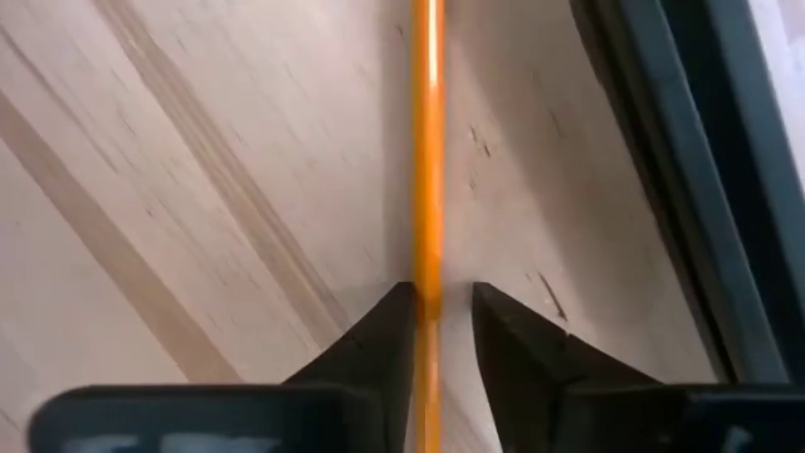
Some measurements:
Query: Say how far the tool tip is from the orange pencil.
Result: Around 2.8 cm.
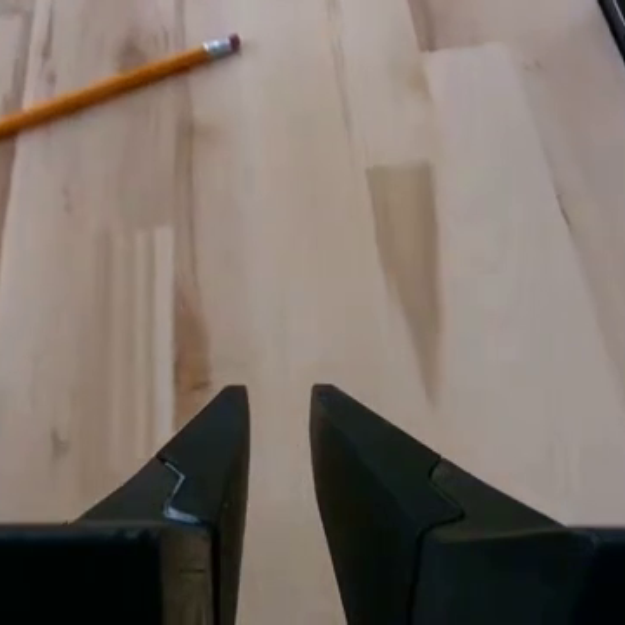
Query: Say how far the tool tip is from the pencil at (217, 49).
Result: Around 26.7 cm.
